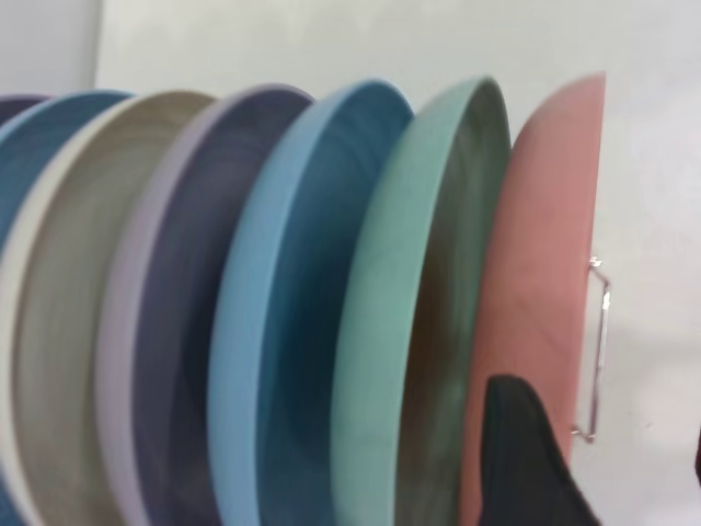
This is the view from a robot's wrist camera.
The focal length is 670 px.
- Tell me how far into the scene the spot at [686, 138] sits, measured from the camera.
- Roughly 26.4cm
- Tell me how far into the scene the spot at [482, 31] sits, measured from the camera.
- Roughly 32.4cm
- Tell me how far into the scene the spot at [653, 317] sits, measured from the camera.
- Roughly 26.5cm
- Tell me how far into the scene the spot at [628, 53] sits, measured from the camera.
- Roughly 28.8cm
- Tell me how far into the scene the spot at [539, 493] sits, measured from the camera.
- Roughly 8.8cm
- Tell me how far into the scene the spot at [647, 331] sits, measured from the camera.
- Roughly 26.5cm
